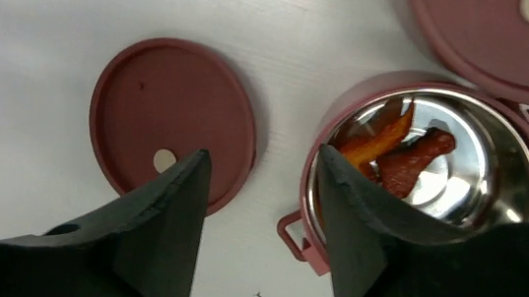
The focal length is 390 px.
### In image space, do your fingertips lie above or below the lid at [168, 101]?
The fingertips appear below the lid at [168, 101] in the camera image.

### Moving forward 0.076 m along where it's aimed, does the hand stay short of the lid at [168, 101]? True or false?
true

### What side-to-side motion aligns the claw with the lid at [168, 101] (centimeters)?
Maybe 8.1 cm left.

